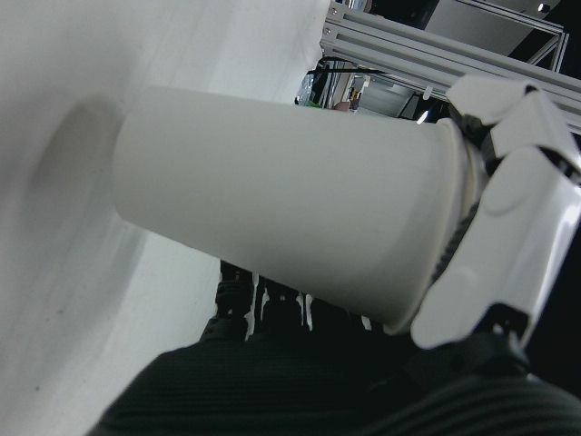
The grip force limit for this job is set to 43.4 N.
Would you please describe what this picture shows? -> A close-up view shows a plain white cup by the white and black fingers of a robotic hand, with a pale surface to the left and a metal frame in the background.
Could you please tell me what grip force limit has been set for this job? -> 43.4 N
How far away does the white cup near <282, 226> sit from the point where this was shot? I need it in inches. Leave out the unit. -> 4.4
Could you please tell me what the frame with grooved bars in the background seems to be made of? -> Metal, likely aluminium
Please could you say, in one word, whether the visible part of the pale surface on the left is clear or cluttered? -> Clear
